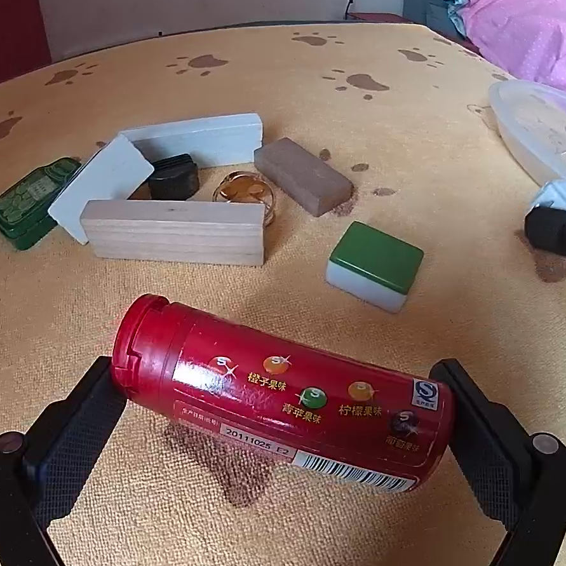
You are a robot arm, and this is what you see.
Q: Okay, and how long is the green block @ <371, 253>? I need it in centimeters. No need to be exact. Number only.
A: 4
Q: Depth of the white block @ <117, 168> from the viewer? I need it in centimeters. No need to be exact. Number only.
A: 20
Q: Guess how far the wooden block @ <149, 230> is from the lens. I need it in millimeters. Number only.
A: 176
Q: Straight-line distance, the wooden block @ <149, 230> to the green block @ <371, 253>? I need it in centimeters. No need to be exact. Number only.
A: 10
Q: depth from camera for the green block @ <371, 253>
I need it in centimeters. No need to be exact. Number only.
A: 18
